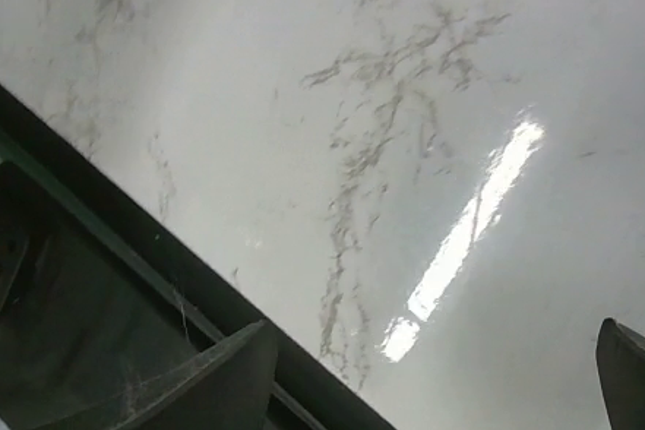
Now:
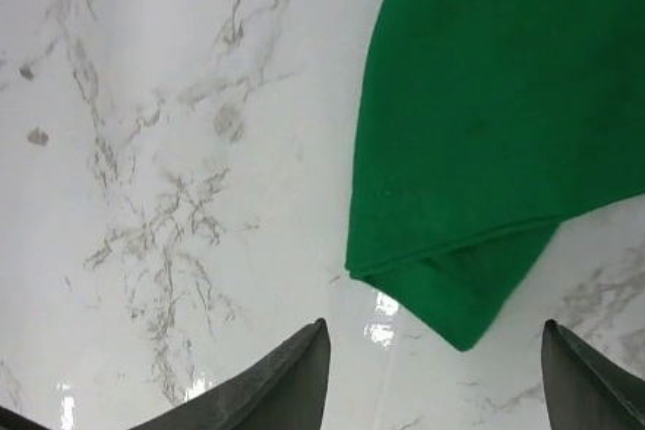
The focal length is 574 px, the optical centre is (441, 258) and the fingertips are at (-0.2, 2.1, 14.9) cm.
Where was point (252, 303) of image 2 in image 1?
[476, 160]
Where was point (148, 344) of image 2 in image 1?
[337, 178]
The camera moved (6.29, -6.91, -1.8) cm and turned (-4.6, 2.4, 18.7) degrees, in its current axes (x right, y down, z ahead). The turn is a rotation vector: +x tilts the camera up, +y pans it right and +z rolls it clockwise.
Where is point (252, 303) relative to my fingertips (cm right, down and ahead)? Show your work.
In image 1: (476, 160)
Lens distortion: small
With the camera's turn undone = (476, 160) rotated by (4.6, -2.4, -18.7) degrees = (411, 110)
Parallax in y = 110 - 303 = -193 px
Pixels from centre = 110 - 258 = -148 px
Depth = (focal length * move down - pixels from centre * move ahead) / parallax = (574 * (-6.91) - (-148) * (-1.8)) / (-193) = (-3966.34 - 266.4) / (-193) = -4232.74 / (-193) = 21.9 cm
Right of the camera = (x - centre x) * depth / focal length = (252 - 441) * 21.9 / 574 = -7.2 cm
Down from the camera = (y - centre y) * depth / focal length = (303 - 258) * 21.9 / 574 = 1.7 cm
From the fingertips = (right, down, depth) - fingertips = (-7.2, 1.7, 21.9) - (-0.2, 2.1, 14.9) = (-7.0, -0.4, 7.0) cm
Between the fingers? no
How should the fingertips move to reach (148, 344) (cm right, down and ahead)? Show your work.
In image 1: (337, 178)
Lens distortion: small
With the camera's turn undone = (337, 178) rotated by (4.6, -2.4, -18.7) degrees = (283, 173)
Parallax in y = 173 - 344 = -171 px
Pixels from centre = 173 - 258 = -85 px
Depth = (focal length * move down - pixels from centre * move ahead) / parallax = (574 * (-6.91) - (-85) * (-1.8)) / (-171) = (-3966.34 - 153) / (-171) = -4119.34 / (-171) = 24.1 cm
Right of the camera: about -12.5 cm
Down from the camera: about 3.6 cm
From the fingertips = (right, down, depth) - fingertips = (-12.5, 3.6, 24.1) - (-0.2, 2.1, 14.9) = (-12.3, 1.5, 9.2) cm
Between the fingers? no
